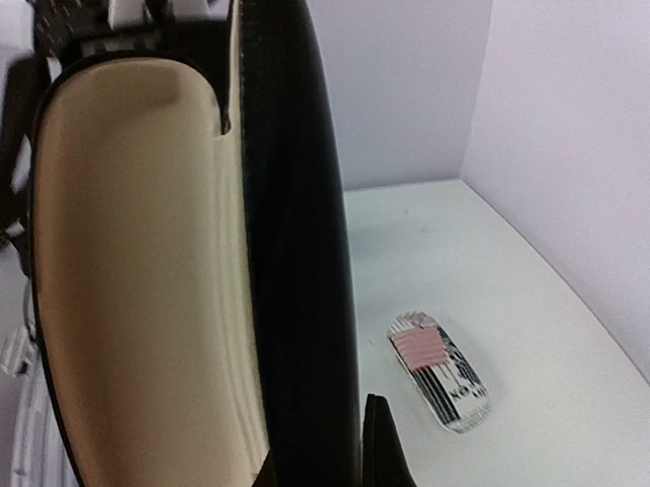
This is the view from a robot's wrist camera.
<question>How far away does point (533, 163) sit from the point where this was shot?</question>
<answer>54.9 centimetres.</answer>
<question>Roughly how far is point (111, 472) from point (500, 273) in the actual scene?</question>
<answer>56.4 centimetres.</answer>
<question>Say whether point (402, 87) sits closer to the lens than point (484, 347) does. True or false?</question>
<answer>False.</answer>
